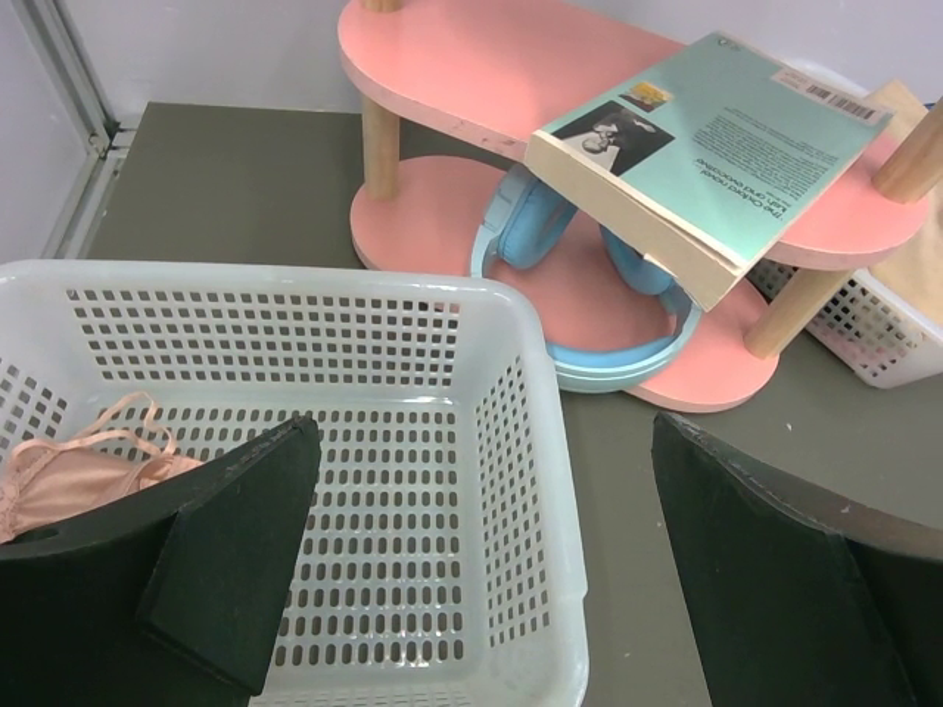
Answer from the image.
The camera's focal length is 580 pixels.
**Would the hand remain short of the white plastic basket @ 436,595 following a 84 mm forward move along its axis? Yes or no?**
No.

**Teleop check — nudging the hand 130 mm forward, would it still be short of the bra @ 53,482? Yes or no?**
No.

**is the white plastic basket @ 436,595 more right than the gripper fingers
Yes or no?**
No.

**I need to center on the bra @ 53,482. Shift left or right?**
Left.

